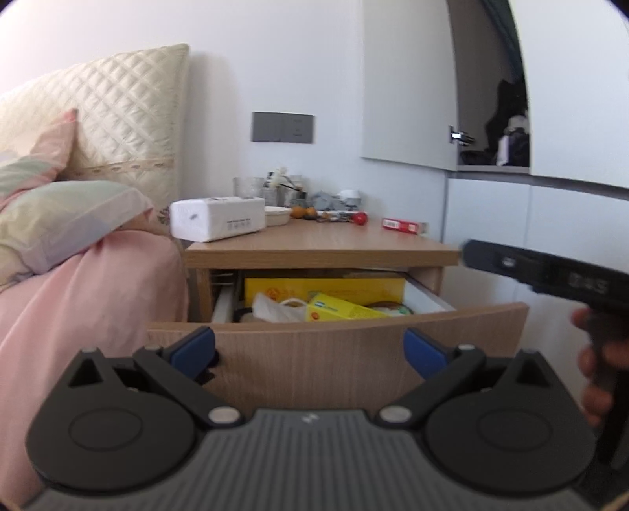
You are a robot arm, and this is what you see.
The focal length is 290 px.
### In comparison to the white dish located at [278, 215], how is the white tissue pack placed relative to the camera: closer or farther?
closer

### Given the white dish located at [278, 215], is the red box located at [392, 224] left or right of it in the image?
right

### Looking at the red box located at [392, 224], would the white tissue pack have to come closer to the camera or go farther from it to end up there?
farther

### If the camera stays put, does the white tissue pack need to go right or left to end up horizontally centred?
right

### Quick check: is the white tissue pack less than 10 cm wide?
yep

